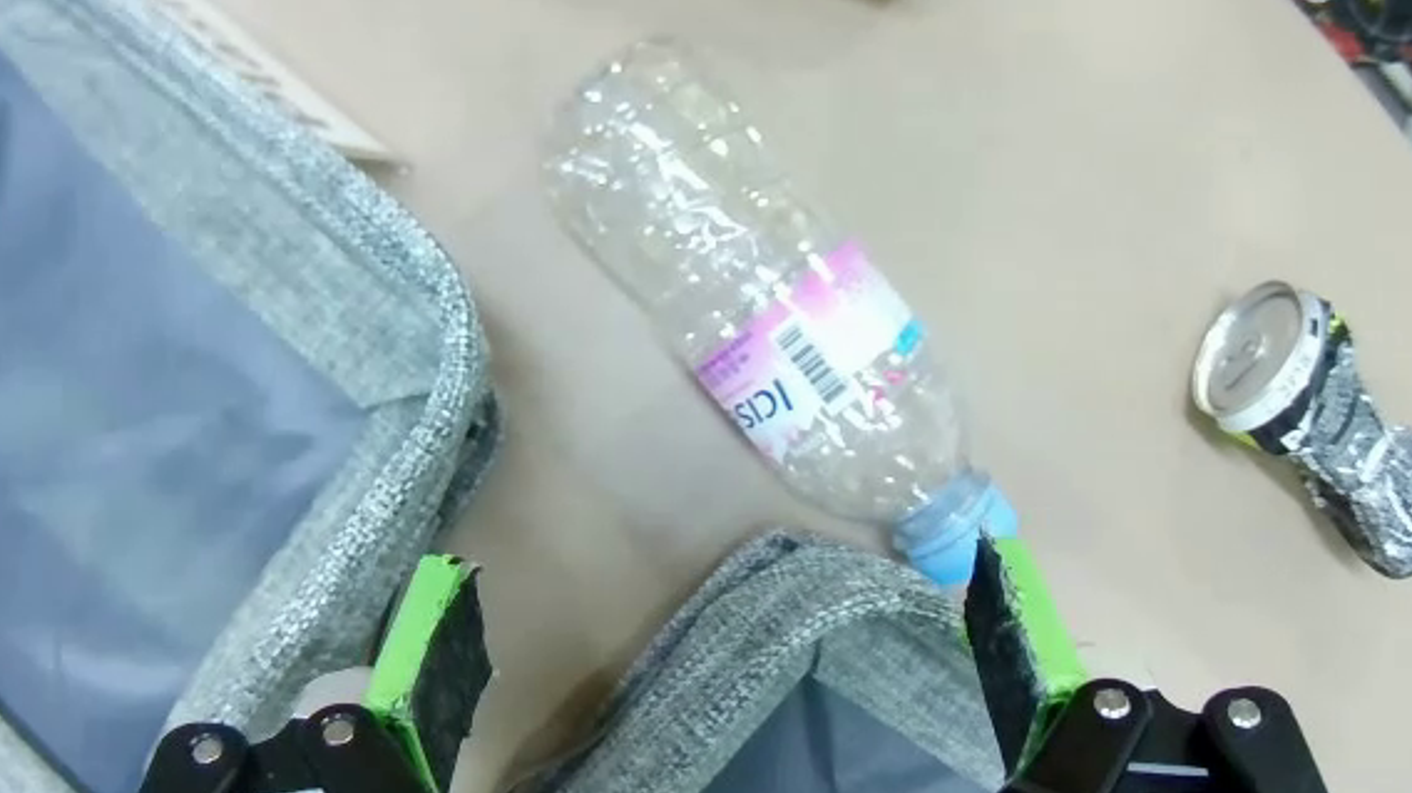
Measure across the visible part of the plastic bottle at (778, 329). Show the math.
Actual size ≈ 5.3 cm
Endpoints: (708, 389), (864, 257)
Size in the image = sqrt((864 - 708)^2 + (389 - 257)^2) = 204 px
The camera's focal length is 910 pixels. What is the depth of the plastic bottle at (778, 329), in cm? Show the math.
Distance from the camera = focal length * actual size / size in the image = 910 * 5.3 / 204 = 23.6 cm
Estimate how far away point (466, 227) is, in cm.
26.4
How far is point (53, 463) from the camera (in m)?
0.229
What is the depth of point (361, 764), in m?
0.086
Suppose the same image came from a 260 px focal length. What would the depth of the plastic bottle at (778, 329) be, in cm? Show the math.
Distance from the camera = focal length * actual size / size in the image = 260 * 5.3 / 204 = 6.8 cm
